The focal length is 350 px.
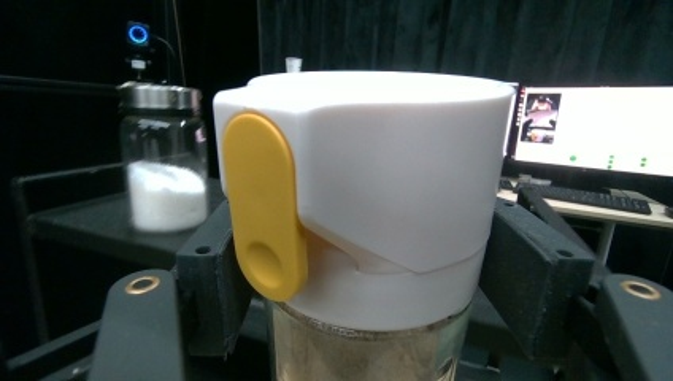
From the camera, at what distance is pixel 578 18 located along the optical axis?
1.748m

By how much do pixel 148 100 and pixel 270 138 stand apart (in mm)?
238

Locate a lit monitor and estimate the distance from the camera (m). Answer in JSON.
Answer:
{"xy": [596, 126], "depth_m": 1.529}

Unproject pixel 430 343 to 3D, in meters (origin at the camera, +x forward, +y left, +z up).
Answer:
(0.074, -0.020, -0.033)

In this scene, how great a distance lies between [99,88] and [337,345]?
1375 mm

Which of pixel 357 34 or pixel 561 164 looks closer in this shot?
pixel 561 164

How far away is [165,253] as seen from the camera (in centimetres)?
23.2

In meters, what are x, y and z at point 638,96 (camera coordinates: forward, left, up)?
(1.425, -1.259, 0.392)

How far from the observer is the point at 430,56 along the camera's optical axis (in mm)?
2091

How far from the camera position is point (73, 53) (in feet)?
3.495

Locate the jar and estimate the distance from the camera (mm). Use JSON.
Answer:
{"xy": [373, 197], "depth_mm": 58}

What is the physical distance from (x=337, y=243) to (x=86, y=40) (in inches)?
54.94

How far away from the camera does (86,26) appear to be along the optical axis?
1090 millimetres

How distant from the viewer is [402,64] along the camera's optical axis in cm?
216.9

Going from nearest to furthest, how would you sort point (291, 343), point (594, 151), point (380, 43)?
1. point (291, 343)
2. point (594, 151)
3. point (380, 43)

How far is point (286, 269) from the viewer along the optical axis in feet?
0.201

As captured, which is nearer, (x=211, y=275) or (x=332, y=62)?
(x=211, y=275)

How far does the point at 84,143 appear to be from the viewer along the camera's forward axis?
1105 mm

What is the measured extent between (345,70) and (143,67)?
1357 millimetres
